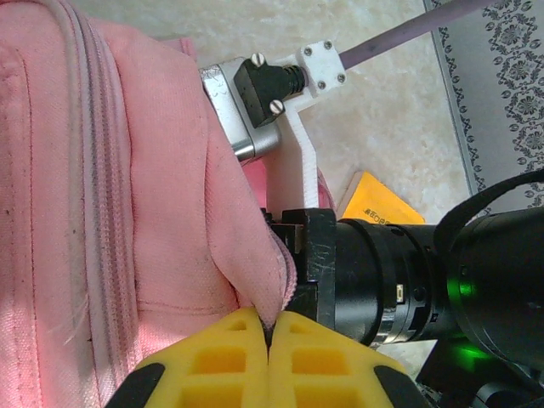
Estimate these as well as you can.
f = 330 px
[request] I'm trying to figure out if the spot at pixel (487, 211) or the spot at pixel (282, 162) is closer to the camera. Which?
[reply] In this photo, of the spot at pixel (487, 211) and the spot at pixel (282, 162), the one closer to the camera is the spot at pixel (282, 162).
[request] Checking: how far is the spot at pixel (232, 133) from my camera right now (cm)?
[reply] Judging by eye, the spot at pixel (232, 133) is 12.7 cm from the camera.
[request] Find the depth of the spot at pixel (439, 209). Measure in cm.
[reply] From the lens, the spot at pixel (439, 209) is about 55.9 cm away.
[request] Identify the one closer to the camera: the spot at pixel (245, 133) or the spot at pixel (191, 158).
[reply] In this photo, of the spot at pixel (245, 133) and the spot at pixel (191, 158), the one closer to the camera is the spot at pixel (191, 158).
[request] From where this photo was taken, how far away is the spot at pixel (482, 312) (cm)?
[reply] The photo places the spot at pixel (482, 312) at a depth of 11.8 cm.
